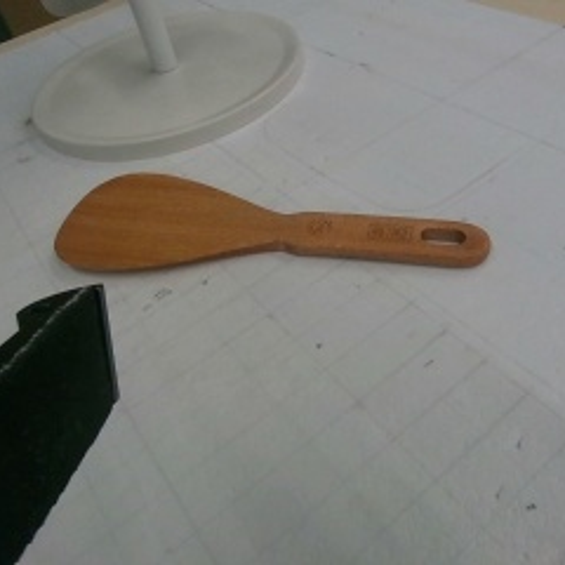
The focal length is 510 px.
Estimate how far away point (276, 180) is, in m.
0.292
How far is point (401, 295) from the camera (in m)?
0.223
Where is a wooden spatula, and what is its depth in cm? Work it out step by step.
Position in the image: (154, 220)
Edges: (64, 222), (457, 222)
Span in pixels = 457 − 64 = 393 px
Real span ≈ 20.7 cm
Distance = focal length × real span ÷ span in pixels = 510 × 20.7 ÷ 393 = 26.9 cm
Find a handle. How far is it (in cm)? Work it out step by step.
Position in the image: (399, 241)
Edges: (289, 230), (488, 247)
Span in pixels = √((488 − 289)² + (247 − 230)²) = 200 px
Real span ≈ 9.2 cm
Distance = focal length × real span ÷ span in pixels = 510 × 9.2 ÷ 200 = 23.5 cm
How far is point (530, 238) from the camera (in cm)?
23.3
